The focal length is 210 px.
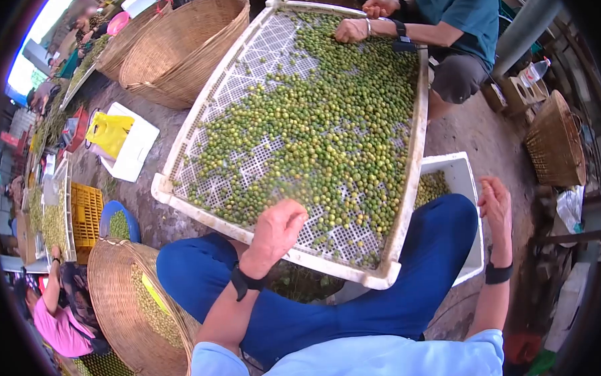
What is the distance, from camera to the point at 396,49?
17.18 inches

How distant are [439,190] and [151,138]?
4.175ft

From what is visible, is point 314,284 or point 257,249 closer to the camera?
point 257,249

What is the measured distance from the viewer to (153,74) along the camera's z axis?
27.10 inches

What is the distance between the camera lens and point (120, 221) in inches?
27.45

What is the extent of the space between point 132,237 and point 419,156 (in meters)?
1.04

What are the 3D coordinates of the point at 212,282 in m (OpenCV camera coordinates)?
(-0.165, 0.178, 0.334)

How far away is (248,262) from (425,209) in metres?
0.35

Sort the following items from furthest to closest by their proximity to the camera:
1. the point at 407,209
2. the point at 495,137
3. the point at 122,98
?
the point at 122,98
the point at 495,137
the point at 407,209

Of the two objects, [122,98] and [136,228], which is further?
[122,98]

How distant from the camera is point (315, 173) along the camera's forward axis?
1.443 ft

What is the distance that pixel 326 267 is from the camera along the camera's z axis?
1.227 ft

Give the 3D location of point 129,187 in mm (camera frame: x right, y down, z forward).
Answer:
(-875, 4, 782)

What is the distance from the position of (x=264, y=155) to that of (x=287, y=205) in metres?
0.18

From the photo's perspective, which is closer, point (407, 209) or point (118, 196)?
point (407, 209)

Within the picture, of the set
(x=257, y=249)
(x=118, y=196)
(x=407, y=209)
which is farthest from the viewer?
(x=118, y=196)

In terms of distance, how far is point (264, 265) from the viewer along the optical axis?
290 millimetres

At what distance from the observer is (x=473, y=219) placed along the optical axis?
31.5 centimetres

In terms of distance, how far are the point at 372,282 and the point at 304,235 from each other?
169 mm

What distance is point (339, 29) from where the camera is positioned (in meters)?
0.45

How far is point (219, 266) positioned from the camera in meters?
0.38

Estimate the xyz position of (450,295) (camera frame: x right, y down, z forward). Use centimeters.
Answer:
(62.9, 45.9, 60.7)

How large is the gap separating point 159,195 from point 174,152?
0.374ft
